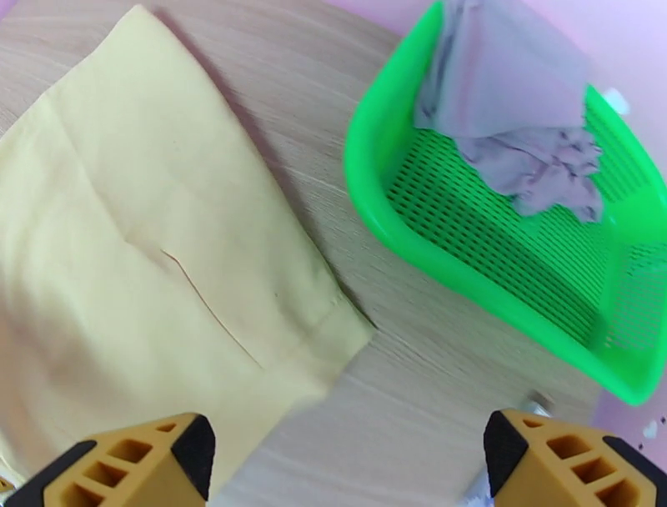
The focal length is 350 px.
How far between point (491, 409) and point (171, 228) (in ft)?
1.007

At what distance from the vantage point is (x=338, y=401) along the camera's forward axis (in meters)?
0.248

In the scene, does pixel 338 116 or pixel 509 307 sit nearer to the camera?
pixel 509 307

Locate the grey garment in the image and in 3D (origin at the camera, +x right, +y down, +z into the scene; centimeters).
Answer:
(500, 109), at (12.8, -12.7, 25.0)

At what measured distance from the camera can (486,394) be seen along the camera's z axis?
27.5cm

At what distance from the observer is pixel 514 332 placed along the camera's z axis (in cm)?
29.0

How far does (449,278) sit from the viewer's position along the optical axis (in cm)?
18.1

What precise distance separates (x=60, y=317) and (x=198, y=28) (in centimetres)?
30.1

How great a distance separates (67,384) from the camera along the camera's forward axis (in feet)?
0.654

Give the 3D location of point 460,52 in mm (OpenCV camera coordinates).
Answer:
(88, -161, 222)

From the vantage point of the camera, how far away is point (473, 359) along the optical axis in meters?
0.277

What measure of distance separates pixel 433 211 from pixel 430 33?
14.5 centimetres

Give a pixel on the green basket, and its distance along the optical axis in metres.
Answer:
[375,209], 0.175 metres

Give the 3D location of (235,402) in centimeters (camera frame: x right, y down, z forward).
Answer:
(-8.1, 10.1, 23.2)

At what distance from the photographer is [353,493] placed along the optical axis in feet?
0.781

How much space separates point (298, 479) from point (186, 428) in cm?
19.8

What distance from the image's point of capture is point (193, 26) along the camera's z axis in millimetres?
268

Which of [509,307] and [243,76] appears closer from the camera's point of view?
[509,307]
